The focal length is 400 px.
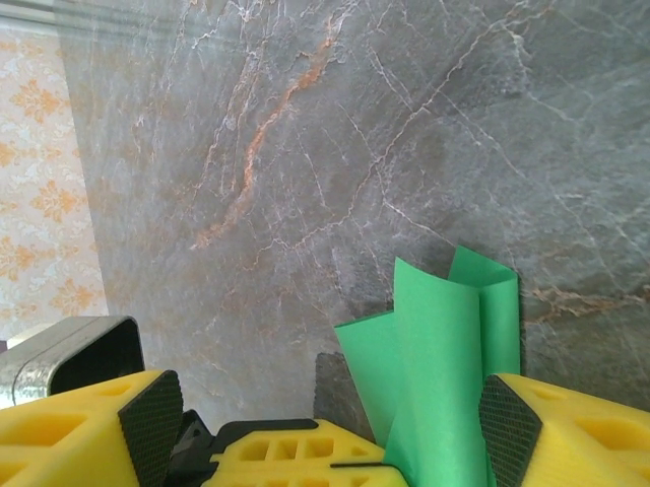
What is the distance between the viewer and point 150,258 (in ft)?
1.107

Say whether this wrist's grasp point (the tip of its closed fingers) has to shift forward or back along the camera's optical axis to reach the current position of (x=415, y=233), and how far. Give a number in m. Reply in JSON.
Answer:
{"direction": "forward", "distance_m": 0.024}

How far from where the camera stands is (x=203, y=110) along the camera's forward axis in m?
0.215

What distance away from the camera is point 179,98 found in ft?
0.783

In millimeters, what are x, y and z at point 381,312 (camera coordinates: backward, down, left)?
(-132, 24, -17)

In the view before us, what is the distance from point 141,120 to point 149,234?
0.092m

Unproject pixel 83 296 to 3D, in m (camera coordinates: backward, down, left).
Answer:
(-0.567, 0.082, 0.353)

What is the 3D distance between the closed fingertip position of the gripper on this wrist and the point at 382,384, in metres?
0.046

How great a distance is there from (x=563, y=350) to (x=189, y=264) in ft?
0.763

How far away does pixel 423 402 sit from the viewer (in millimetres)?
108

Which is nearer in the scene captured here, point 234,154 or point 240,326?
point 234,154

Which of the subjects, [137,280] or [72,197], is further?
[72,197]

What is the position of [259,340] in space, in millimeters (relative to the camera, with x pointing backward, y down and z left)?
(-206, 52, 36)

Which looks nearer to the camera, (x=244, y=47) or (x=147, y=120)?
(x=244, y=47)

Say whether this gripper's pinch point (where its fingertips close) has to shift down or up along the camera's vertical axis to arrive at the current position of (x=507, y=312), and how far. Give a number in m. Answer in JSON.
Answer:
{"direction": "up", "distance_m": 0.017}

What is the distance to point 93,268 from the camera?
57.4 cm

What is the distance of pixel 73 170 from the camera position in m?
0.560

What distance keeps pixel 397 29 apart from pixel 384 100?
1.9cm

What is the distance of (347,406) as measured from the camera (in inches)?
6.17

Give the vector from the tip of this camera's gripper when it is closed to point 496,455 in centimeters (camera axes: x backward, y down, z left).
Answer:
(0.8, 1.1, -3.6)

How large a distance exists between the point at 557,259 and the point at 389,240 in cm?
5.0

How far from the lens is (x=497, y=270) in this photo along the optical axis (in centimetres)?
9.9

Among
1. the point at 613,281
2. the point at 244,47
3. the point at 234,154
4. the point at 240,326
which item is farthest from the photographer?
the point at 240,326

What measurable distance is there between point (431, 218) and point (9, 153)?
61.8cm

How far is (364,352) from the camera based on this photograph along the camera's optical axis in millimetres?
138

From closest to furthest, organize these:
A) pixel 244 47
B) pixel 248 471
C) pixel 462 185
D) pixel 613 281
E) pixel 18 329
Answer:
pixel 613 281
pixel 462 185
pixel 248 471
pixel 244 47
pixel 18 329

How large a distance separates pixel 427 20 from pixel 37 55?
0.640m
